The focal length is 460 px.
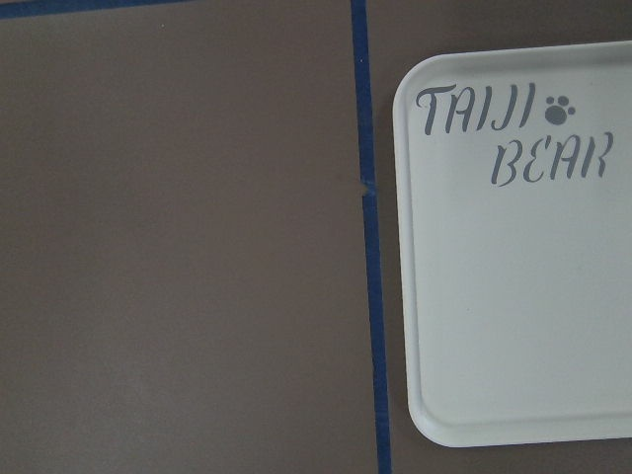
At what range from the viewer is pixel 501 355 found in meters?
0.322

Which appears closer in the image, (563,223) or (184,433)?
(563,223)

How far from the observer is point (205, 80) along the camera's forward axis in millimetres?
308

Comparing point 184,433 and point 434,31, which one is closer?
point 434,31

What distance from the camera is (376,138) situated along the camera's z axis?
0.309 m

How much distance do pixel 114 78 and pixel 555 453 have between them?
1.342 feet

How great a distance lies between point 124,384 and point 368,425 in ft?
0.593

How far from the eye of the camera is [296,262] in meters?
0.321

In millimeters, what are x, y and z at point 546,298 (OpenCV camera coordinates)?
(159, 41, 317)

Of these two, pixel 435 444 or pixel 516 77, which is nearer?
pixel 516 77

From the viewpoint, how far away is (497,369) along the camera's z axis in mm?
323

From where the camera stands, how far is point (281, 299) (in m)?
0.325

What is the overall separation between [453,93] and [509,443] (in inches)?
9.72

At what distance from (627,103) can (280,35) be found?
9.15 inches

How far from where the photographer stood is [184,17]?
0.304 m

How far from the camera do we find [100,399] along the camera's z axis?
33.9cm

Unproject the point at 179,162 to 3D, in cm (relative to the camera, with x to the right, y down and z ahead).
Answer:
(-9.4, -5.3, 31.6)

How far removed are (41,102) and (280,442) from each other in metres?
0.294

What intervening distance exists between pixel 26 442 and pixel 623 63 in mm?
500

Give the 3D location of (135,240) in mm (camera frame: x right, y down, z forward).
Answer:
(-127, 1, 324)

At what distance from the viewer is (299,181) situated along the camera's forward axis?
31.4cm
